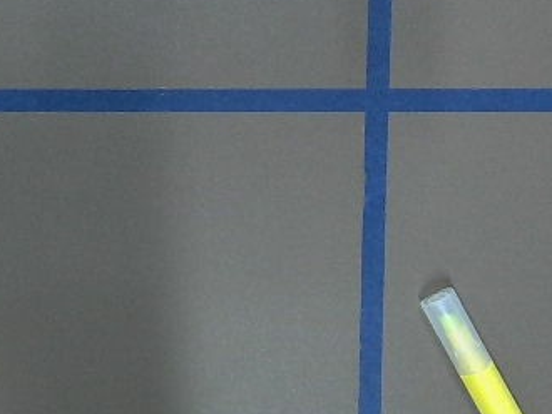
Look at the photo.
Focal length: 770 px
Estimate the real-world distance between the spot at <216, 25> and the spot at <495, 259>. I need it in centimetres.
16.0 cm
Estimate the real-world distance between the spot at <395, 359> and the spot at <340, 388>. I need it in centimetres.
2.8 cm
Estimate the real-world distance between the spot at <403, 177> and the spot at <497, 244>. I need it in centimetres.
5.0 cm
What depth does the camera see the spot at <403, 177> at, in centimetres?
34.6 cm
